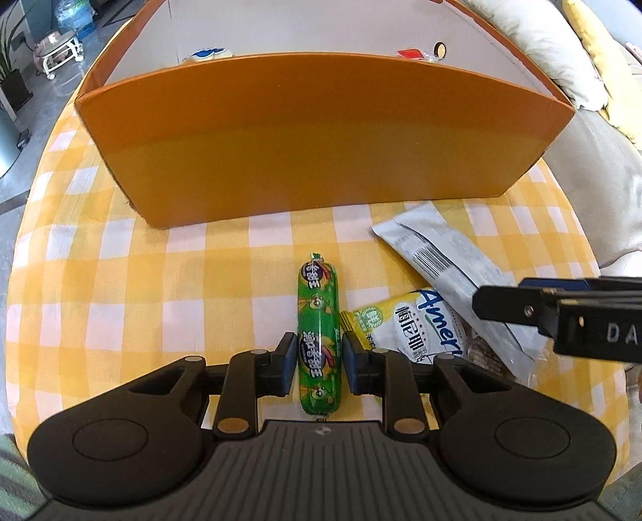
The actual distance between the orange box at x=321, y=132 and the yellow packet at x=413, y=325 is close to 11.5 cm.
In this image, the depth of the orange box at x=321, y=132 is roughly 13.6 cm.
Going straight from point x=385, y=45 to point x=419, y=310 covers 30.2 cm.
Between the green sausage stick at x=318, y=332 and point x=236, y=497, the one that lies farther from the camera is the green sausage stick at x=318, y=332.
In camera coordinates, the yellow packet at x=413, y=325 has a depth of 16.4 cm.
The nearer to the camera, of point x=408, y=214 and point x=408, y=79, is point x=408, y=79.
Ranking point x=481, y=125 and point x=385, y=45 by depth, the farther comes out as point x=385, y=45.
